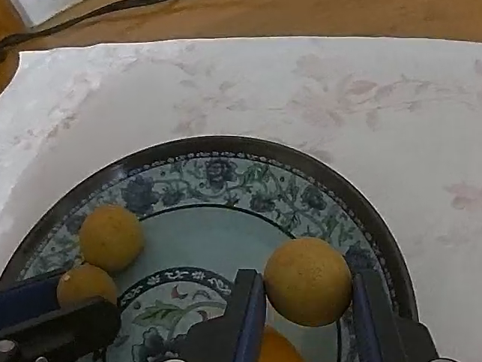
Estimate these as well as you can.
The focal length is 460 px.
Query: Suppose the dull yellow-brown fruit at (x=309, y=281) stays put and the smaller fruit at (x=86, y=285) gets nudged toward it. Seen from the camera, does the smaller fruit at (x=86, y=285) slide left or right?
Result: Right.
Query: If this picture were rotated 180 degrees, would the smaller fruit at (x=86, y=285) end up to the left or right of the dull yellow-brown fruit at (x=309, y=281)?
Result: Right.
